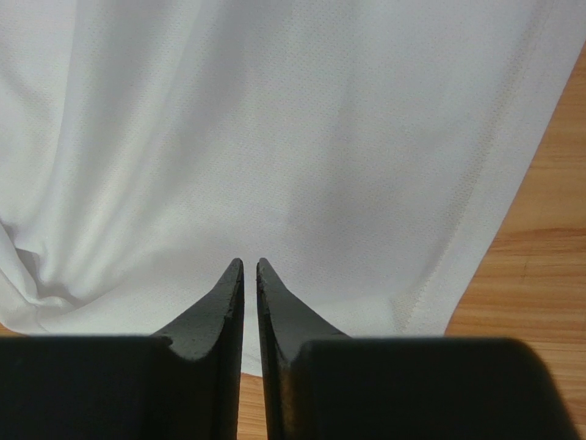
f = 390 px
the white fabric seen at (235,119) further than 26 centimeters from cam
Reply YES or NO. NO
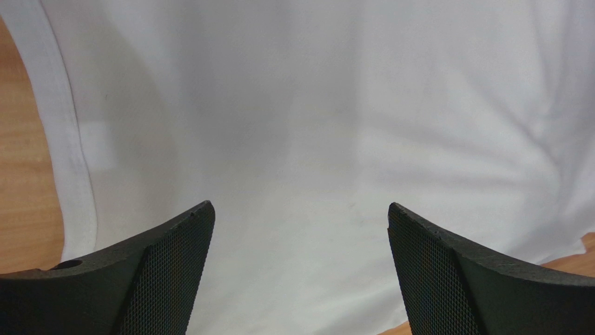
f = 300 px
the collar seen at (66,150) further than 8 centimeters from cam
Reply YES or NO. YES
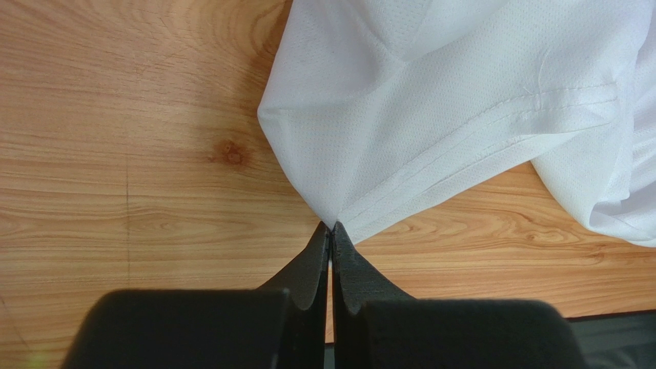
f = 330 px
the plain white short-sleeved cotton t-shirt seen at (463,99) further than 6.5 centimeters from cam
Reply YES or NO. YES
